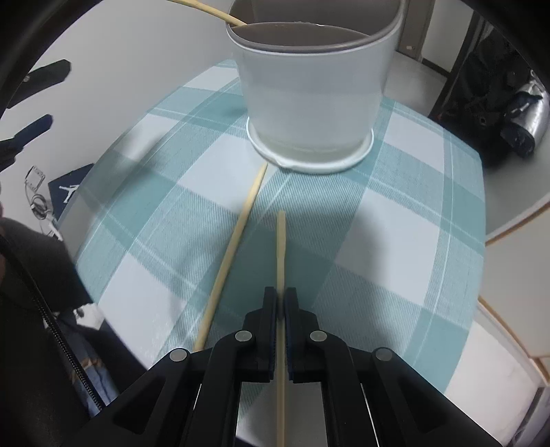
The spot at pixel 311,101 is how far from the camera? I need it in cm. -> About 10 centimetres.
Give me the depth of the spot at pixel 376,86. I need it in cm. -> I'd estimate 9 centimetres.
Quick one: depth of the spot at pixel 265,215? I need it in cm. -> About 15 centimetres.
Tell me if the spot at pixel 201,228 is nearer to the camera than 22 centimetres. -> yes
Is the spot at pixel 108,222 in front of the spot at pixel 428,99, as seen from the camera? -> yes
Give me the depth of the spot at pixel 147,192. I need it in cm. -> About 16 centimetres from the camera.
